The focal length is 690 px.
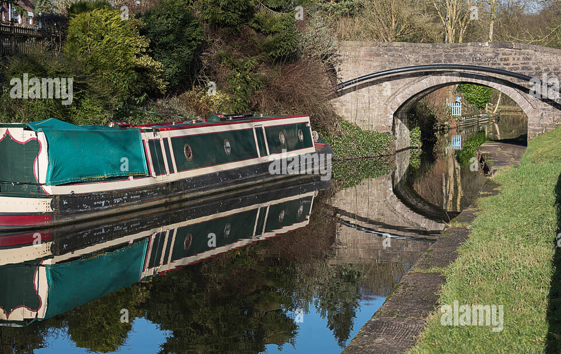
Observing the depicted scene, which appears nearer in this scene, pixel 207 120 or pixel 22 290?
pixel 22 290

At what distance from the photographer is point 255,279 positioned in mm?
7753

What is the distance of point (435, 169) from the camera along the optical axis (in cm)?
1866

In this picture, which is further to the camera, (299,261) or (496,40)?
(496,40)

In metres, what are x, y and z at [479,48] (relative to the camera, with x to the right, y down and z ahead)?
(5.72, -3.70, 19.67)

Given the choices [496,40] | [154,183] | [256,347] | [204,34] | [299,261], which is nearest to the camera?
[256,347]

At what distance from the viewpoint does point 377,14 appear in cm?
2586

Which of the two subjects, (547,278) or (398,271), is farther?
(398,271)

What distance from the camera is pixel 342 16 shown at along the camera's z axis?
28172mm

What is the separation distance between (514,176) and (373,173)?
5745 mm

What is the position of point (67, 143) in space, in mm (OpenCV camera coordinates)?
(-3218, -505, 10532)

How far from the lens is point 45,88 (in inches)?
504

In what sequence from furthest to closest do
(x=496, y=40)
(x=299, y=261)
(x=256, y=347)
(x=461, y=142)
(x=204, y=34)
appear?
(x=496, y=40) → (x=461, y=142) → (x=204, y=34) → (x=299, y=261) → (x=256, y=347)

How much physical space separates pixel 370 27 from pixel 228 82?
9.50 meters

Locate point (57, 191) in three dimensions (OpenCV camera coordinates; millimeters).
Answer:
(-3240, 218, 10094)

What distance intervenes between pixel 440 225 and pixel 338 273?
3.77m

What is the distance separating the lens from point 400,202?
13.6 m

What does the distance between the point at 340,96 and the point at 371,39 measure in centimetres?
486

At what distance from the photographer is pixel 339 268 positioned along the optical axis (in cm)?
828

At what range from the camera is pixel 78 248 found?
30.0 ft

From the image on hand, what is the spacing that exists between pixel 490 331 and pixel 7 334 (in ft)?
13.5

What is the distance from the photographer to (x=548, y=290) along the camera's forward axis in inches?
200

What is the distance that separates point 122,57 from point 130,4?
4.40 m
